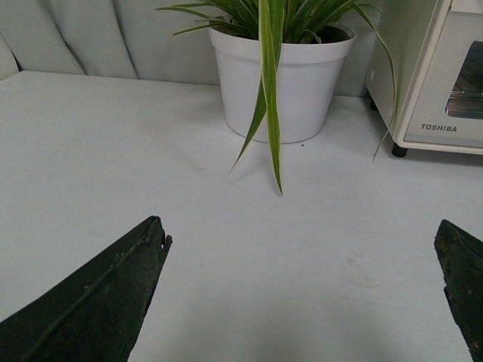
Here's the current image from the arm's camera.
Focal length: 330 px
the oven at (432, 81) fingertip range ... 297 mm
